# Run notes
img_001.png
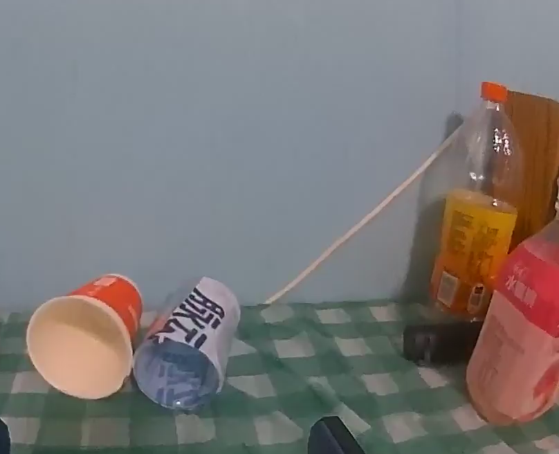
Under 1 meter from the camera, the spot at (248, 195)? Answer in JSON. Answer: {"result": true}
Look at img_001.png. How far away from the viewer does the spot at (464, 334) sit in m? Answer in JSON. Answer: {"result_m": 0.394}
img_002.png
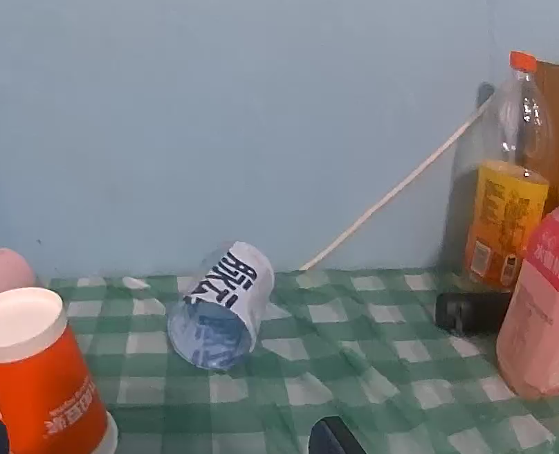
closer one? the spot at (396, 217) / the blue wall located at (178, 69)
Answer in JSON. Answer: {"result": "blue wall located at (178, 69)"}
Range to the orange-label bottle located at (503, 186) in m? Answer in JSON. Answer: {"result_m": 0.396}
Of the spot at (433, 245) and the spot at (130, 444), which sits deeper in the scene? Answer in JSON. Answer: {"result": "spot at (433, 245)"}
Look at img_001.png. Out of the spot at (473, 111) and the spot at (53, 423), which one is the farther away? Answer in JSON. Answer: {"result": "spot at (473, 111)"}
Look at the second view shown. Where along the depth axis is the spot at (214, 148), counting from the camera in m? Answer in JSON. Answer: {"result_m": 0.424}
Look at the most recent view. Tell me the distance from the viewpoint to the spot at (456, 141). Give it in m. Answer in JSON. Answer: {"result_m": 0.456}
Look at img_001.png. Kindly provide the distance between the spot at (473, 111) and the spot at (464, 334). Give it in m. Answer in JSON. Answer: {"result_m": 0.253}
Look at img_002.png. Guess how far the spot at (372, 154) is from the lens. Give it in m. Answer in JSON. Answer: {"result_m": 0.451}
